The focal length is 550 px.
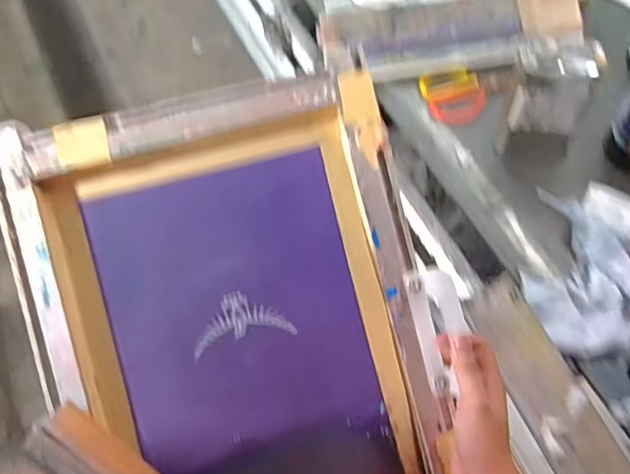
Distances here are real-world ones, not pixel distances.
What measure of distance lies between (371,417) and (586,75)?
0.522 m

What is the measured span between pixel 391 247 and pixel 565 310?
327 millimetres

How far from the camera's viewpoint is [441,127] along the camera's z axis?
88.3 cm

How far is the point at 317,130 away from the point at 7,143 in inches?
11.53

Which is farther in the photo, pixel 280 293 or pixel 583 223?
pixel 583 223

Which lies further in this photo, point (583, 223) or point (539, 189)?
point (539, 189)

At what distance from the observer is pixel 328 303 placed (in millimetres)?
545

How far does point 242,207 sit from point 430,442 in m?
0.295

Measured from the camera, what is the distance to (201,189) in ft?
1.831

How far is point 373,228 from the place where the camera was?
0.527 metres

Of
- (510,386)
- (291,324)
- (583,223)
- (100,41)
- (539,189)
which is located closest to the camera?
(291,324)

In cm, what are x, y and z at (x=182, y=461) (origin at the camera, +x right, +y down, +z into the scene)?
(-13.0, 22.1, 53.8)

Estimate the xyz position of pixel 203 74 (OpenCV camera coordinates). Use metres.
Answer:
(-0.374, -0.550, 1.940)

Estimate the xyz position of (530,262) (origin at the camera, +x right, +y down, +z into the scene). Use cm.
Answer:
(30.4, 3.6, 74.6)

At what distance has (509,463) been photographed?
0.419m

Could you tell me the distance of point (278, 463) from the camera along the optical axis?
1.783 feet

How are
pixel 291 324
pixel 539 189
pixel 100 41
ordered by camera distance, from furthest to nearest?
1. pixel 100 41
2. pixel 539 189
3. pixel 291 324

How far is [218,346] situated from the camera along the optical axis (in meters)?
0.549

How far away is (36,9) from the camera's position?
7.336ft

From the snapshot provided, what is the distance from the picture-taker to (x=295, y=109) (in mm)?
542

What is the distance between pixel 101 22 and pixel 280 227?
76.89 inches

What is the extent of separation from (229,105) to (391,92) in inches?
17.66

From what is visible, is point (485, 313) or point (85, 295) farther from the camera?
point (485, 313)
